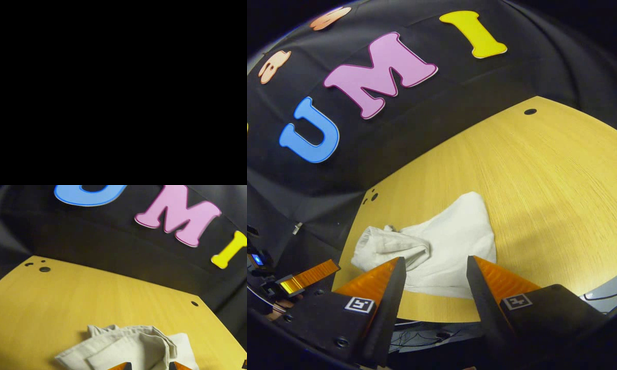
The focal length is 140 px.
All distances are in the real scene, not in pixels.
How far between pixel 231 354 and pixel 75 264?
3.011 ft

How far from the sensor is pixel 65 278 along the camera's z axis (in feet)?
1.902

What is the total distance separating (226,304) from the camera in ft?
2.829

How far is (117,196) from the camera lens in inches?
18.36

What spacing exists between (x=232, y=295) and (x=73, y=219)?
1.177m

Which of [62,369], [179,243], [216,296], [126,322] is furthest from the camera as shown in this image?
[216,296]

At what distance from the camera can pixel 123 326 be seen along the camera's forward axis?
424 millimetres

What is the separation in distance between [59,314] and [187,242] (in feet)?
2.072

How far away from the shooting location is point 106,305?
1.659 ft

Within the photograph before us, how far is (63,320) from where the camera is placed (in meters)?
0.371

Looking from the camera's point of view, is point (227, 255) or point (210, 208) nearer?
point (210, 208)

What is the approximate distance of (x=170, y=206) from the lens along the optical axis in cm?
49.5

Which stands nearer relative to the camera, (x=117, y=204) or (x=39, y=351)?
(x=39, y=351)

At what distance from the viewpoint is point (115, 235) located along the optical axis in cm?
59.2

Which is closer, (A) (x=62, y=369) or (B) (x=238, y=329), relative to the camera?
(A) (x=62, y=369)

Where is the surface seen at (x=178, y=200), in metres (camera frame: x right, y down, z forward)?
(0.198, -0.377, 0.472)

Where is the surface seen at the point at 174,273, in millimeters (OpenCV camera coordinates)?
(278, -33, 739)

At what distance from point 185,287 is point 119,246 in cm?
49.3

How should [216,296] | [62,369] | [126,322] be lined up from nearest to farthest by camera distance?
[62,369] → [126,322] → [216,296]

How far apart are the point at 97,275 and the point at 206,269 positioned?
1.998 ft

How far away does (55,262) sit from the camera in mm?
673

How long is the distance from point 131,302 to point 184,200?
0.547 m

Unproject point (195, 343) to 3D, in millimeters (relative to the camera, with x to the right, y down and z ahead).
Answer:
(275, 286, 433)
